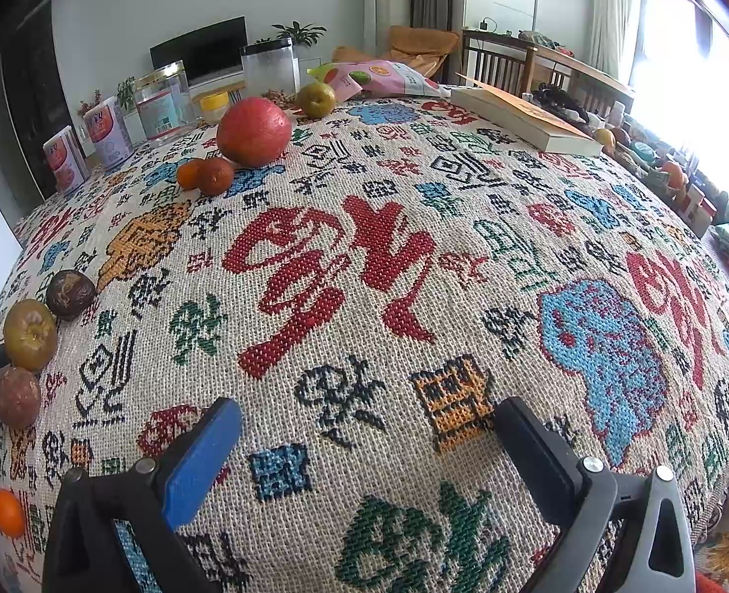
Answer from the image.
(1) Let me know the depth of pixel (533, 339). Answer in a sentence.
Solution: In camera coordinates, pixel (533, 339) has a depth of 12.6cm.
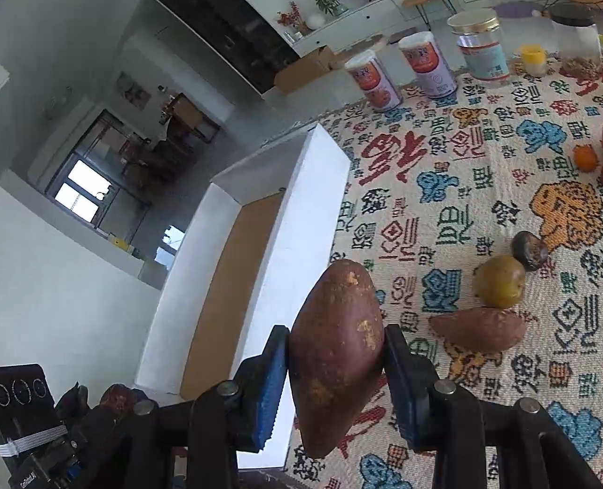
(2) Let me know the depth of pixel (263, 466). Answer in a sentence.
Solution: In camera coordinates, pixel (263, 466) has a depth of 25.6cm.
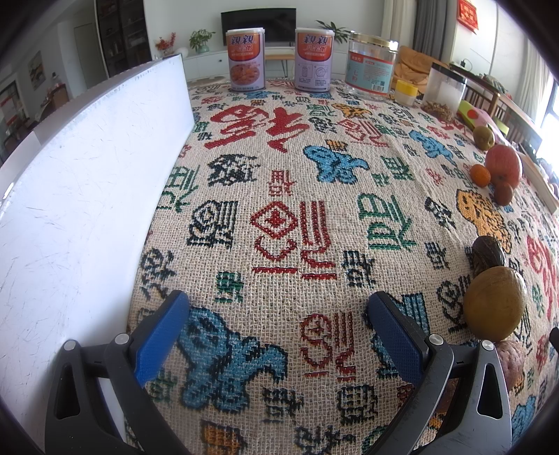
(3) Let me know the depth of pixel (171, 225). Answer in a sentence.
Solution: In camera coordinates, pixel (171, 225) has a depth of 14.3cm.
